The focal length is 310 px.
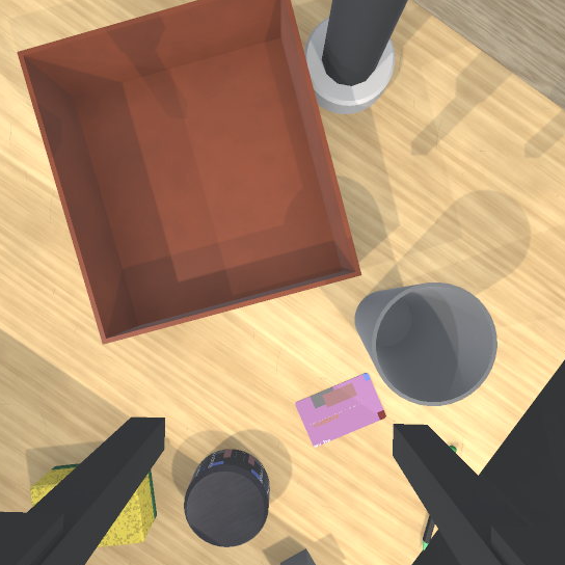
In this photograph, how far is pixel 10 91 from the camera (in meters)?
0.32

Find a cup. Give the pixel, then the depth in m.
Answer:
[428,341], 0.293 m

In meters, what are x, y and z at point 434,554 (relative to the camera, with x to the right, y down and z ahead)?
(0.333, 0.594, 0.683)

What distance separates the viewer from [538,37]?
3.858ft

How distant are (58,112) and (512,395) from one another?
0.54 metres

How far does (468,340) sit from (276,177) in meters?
0.23

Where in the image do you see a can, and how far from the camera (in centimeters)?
[227, 499], 30.5 centimeters

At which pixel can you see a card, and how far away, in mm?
(341, 409), 336 mm

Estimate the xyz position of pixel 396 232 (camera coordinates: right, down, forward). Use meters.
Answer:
(0.120, -0.054, 0.328)

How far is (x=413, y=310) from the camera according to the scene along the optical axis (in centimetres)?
31.9

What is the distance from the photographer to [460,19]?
1173 mm

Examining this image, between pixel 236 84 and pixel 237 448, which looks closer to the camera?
pixel 236 84

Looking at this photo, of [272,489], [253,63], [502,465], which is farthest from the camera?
[502,465]

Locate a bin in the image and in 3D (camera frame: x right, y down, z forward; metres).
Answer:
(191, 161), at (-0.095, -0.127, 0.322)

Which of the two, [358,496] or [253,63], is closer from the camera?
[253,63]

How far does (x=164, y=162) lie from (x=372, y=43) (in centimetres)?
21.9

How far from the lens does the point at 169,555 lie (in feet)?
1.13

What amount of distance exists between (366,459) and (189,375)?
0.700 feet

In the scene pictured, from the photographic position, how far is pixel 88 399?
0.34 m

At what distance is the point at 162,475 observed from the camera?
1.117 feet

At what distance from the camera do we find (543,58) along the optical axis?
117.9 cm
